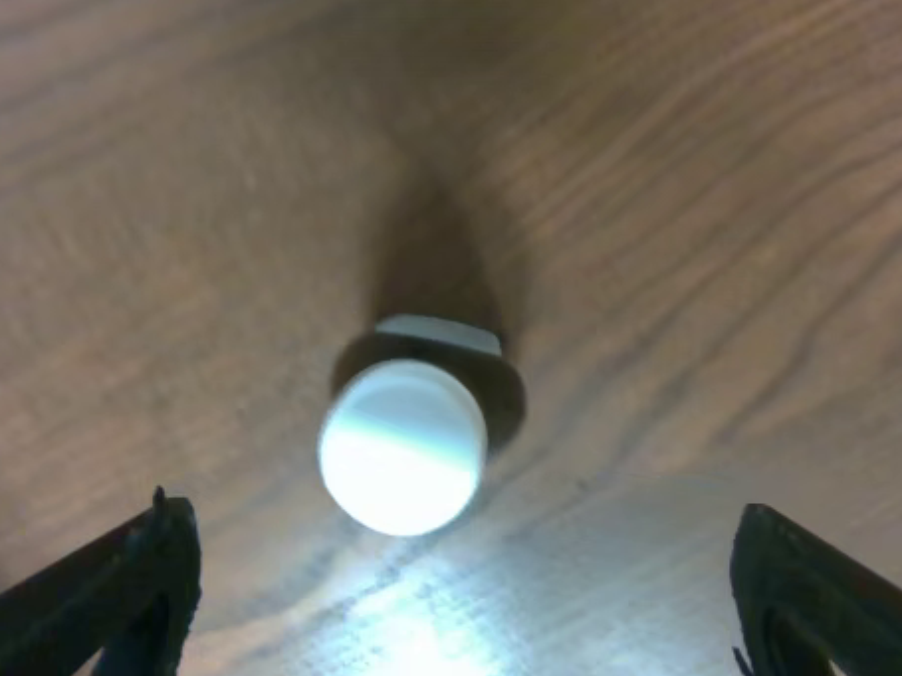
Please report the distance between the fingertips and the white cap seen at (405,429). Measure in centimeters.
3.2

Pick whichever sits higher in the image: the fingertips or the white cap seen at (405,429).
the white cap seen at (405,429)

